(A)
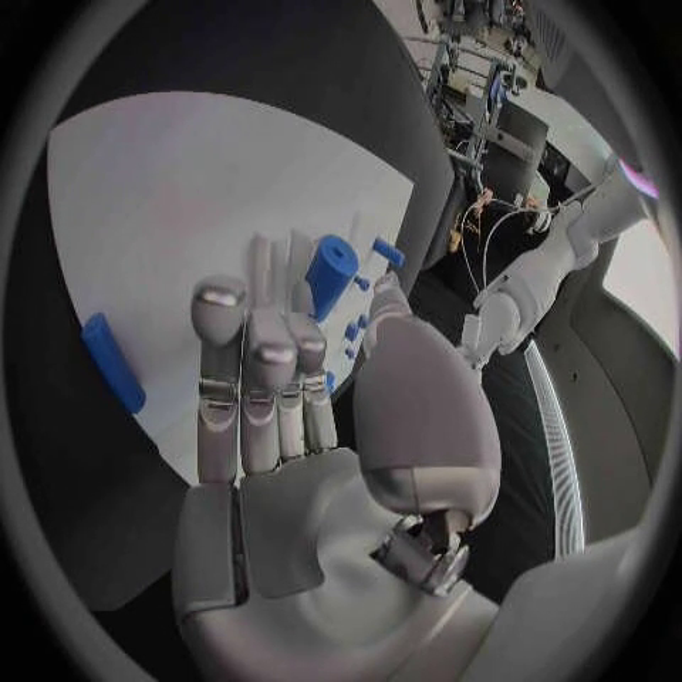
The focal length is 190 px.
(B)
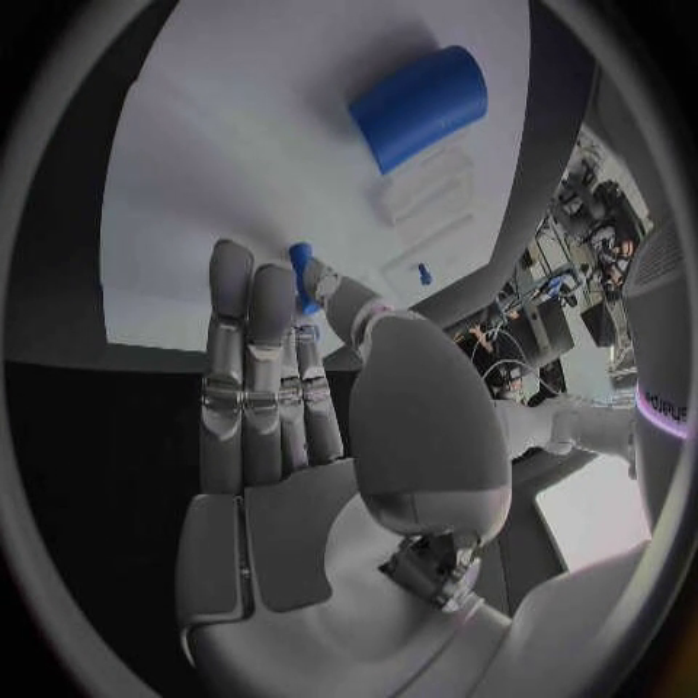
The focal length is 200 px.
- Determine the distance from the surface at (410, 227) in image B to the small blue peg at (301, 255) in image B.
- ~4.0 in
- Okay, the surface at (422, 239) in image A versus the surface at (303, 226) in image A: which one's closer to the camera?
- The surface at (303, 226) in image A, I think.
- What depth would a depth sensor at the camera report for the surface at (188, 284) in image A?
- Roughly 3.5 in from the viewpoint.
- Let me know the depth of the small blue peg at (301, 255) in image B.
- Roughly 4.8 in.
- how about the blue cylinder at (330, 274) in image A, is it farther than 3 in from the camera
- yep
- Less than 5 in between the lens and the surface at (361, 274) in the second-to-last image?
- nope
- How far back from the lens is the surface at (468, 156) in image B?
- I'd say 3.9 in.
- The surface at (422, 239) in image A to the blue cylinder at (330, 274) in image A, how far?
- About 18.0 in.
